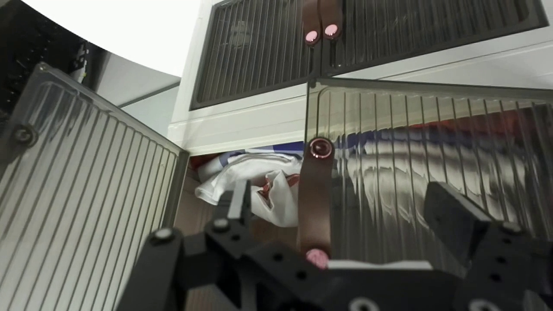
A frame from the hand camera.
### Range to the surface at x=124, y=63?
That's 152.0 centimeters.

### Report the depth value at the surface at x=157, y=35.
Somewhere near 69.2 centimeters.

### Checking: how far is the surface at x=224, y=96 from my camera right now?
Estimated at 42.0 centimeters.

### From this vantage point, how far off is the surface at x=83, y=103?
Looks like 30.3 centimeters.

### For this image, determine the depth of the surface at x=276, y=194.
It's 43.1 centimeters away.

